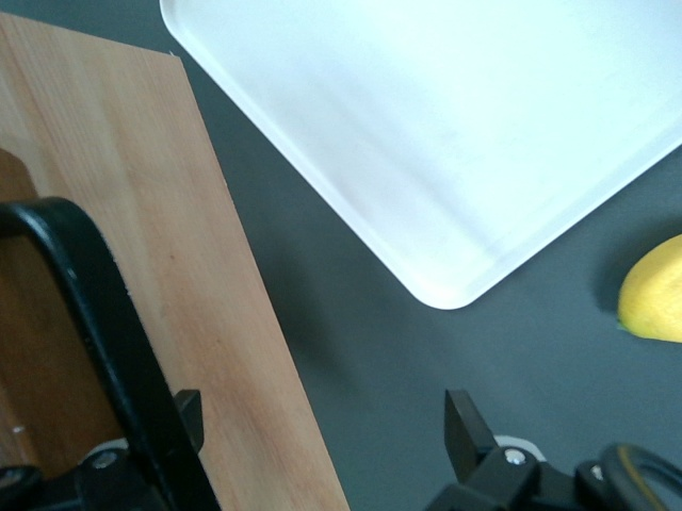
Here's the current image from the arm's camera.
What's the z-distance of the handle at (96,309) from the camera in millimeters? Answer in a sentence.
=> In this image, the depth of the handle at (96,309) is roughly 97 mm.
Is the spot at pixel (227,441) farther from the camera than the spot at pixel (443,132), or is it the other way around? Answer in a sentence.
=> Comparing the spot at pixel (227,441) with the spot at pixel (443,132), the object at greater depth is the spot at pixel (443,132).
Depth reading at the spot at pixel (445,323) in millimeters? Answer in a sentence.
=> The spot at pixel (445,323) lies at roughly 348 mm from the camera.
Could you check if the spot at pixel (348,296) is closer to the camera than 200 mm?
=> no
